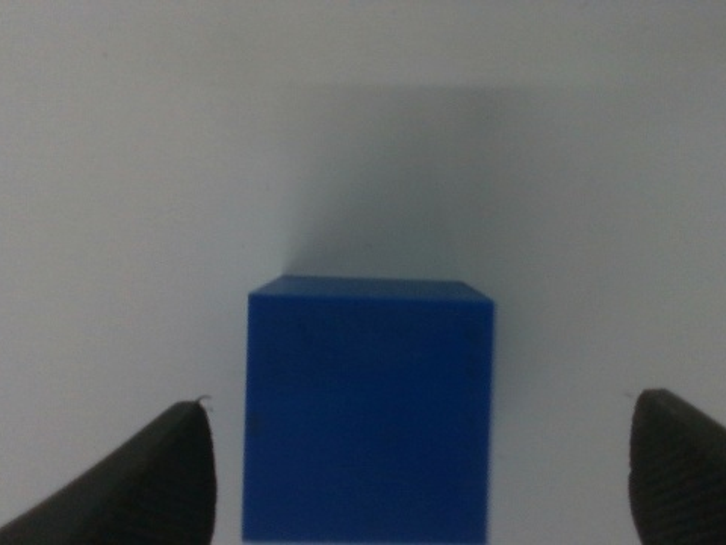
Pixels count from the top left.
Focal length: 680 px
* **further back: point (394, 500) or point (24, 400):** point (24, 400)
* **camera depth of the blue cube at (369, 409):** 147 millimetres
* **point (510, 355) observed depth:** 188 millimetres
* **camera-to-point (342, 50) distance:** 182 millimetres
* **point (620, 462) camera depth:** 191 millimetres
